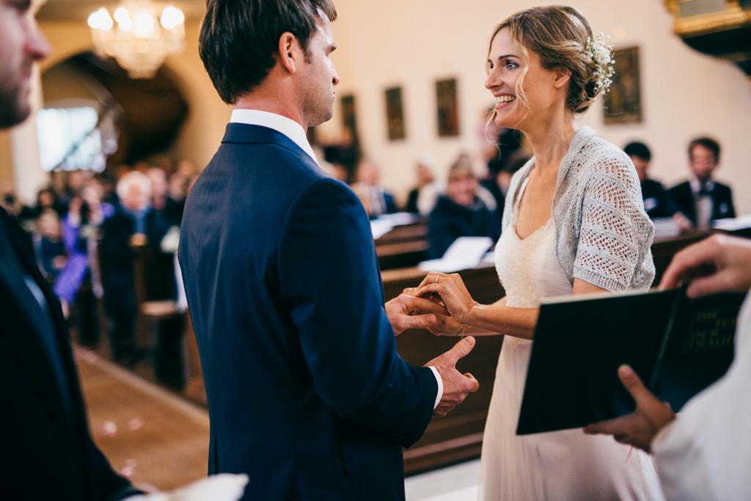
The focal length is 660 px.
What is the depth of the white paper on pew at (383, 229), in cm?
546.7
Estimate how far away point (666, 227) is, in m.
3.897
